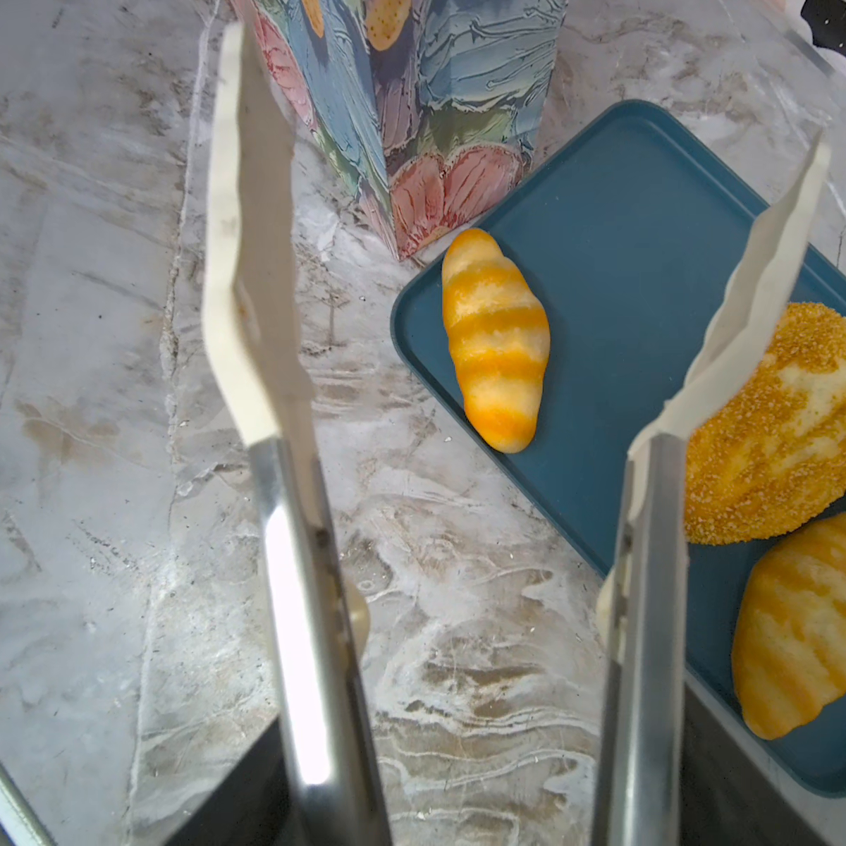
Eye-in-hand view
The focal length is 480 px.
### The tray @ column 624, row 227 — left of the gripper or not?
No

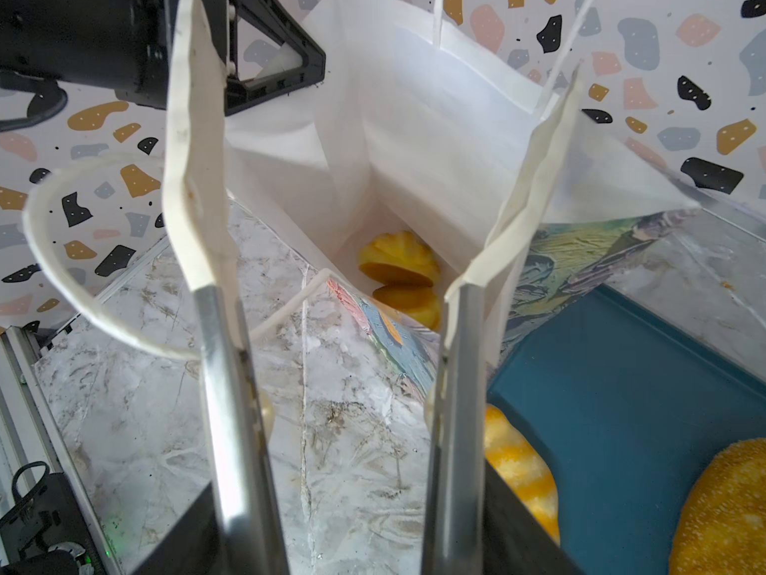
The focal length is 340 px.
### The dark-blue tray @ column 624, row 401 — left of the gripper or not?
No

